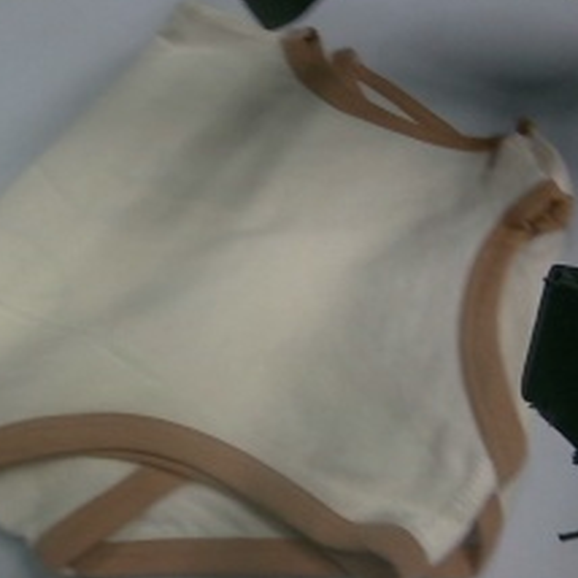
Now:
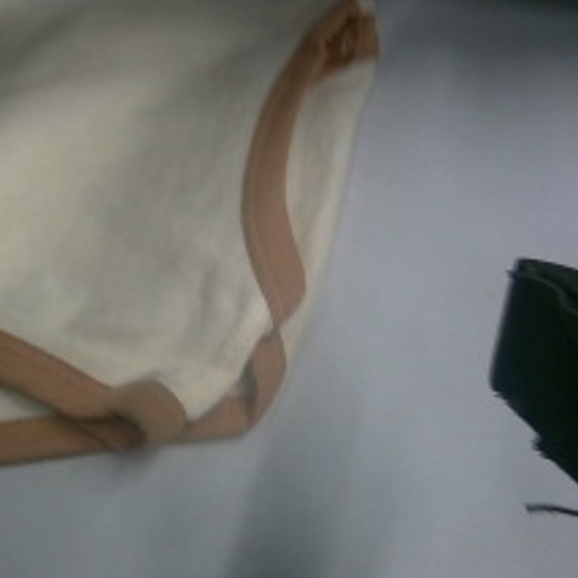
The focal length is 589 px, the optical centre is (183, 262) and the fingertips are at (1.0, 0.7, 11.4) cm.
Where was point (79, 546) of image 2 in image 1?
out of view
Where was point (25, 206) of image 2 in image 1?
[263, 344]
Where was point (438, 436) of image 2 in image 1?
out of view
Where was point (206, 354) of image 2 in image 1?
[436, 504]
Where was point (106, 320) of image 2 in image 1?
[344, 459]
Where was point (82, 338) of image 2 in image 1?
[323, 473]
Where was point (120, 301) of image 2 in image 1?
[355, 444]
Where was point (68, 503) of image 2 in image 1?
out of view
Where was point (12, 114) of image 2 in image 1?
[241, 256]
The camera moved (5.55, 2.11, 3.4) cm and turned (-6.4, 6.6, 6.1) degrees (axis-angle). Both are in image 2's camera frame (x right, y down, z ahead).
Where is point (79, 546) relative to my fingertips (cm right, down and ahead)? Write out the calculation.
Match in image 1: out of view, so can't triangulate
Depth by eye: about 13.2 cm
Right of the camera = (x - centre x) * depth / focal length = (79 - 183) * 13.2 / 589 = -2.3 cm
Down from the camera = (y - centre y) * depth / focal length = (546 - 262) * 13.2 / 589 = 6.4 cm
Offset = (right, down, depth) - fingertips = (-2.3, 6.4, 13.2) - (1.0, 0.7, 11.4) = (-3.3, 5.7, 1.8) cm
Between the fingers? no
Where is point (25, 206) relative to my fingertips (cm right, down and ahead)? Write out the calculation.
Match in image 1: (263, 344)
Lens distortion: small
Without the rotation = (263, 344) rotated by (6.4, -6.6, -6.1) degrees = (199, 272)
Parallax in x = 199 - 25 = 174 px
Pixels from centre = 199 - 183 = 16 px
Depth = (focal length * move right - pixels from centre * move ahead) / parallax = (589 * 5.55 - 16 * 3.4) / 174 = (3268.95 - 54.4) / 174 = 3214.55 / 174 = 18.5 cm
Right of the camera = (x - centre x) * depth / focal length = (25 - 183) * 18.5 / 589 = -5.0 cm
Down from the camera = (y - centre y) * depth / focal length = (206 - 262) * 18.5 / 589 = -1.8 cm
Offset = (right, down, depth) - fingertips = (-5.0, -1.8, 18.5) - (1.0, 0.7, 11.4) = (-6.0, -2.5, 7.1) cm
Between the fingers? no
